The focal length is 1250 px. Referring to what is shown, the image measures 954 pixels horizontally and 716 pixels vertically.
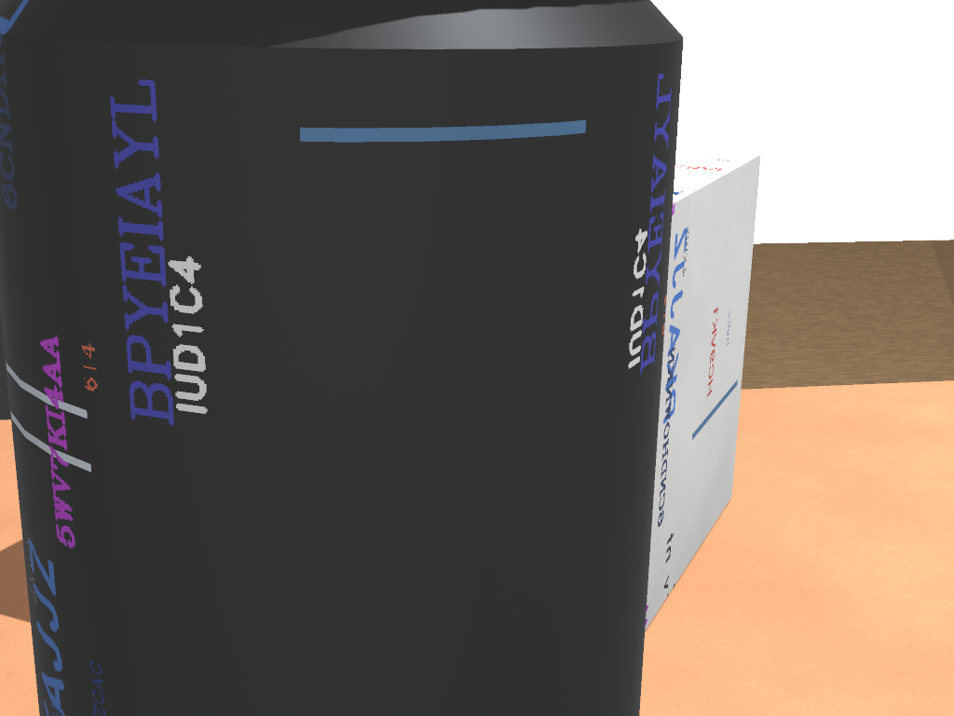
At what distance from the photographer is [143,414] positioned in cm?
13.2

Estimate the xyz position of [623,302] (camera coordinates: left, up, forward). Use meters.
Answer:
(-0.017, 0.006, 0.143)

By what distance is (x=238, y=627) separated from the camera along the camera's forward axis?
0.136 m

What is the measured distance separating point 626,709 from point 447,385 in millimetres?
62

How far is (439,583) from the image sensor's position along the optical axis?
13.6 cm

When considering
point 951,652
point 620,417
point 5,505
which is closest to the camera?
point 620,417

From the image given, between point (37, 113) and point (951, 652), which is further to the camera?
point (951, 652)

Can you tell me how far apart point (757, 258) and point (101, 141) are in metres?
4.678

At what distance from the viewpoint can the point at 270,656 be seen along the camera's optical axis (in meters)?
0.136

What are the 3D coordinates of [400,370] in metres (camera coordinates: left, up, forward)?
(0.008, -0.001, 0.128)

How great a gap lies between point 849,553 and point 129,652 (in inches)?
8.01

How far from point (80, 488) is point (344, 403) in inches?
1.36

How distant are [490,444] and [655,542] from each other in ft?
0.432

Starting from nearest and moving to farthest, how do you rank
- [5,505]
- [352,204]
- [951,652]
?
[352,204], [951,652], [5,505]

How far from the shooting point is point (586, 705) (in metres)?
0.155

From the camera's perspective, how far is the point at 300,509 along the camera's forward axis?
13.1 cm

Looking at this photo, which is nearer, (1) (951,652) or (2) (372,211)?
(2) (372,211)

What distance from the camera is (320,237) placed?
12.3cm

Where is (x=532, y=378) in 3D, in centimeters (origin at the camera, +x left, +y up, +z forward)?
(-0.6, -0.2, 13.5)

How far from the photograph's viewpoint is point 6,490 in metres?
0.325

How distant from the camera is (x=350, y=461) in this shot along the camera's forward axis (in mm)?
130

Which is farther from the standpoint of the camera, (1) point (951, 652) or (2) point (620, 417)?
(1) point (951, 652)
